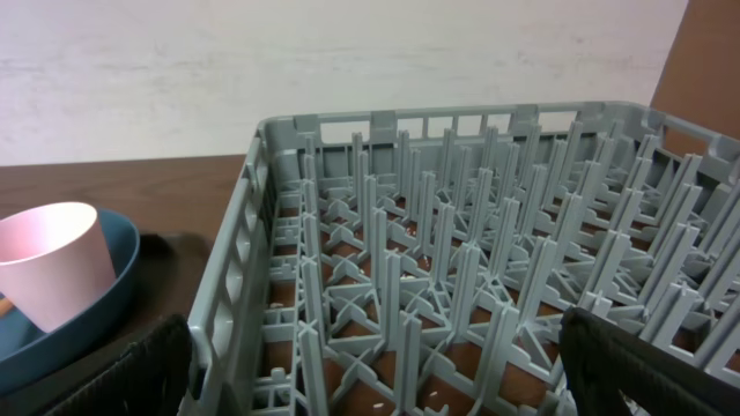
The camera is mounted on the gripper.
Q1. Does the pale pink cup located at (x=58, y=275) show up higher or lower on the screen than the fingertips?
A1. Higher

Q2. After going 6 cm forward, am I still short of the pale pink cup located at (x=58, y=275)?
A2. Yes

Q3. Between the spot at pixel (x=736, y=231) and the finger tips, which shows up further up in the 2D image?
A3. The spot at pixel (x=736, y=231)

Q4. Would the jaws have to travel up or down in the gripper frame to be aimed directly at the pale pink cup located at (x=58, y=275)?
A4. Down

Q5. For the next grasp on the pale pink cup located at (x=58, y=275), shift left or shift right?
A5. Left

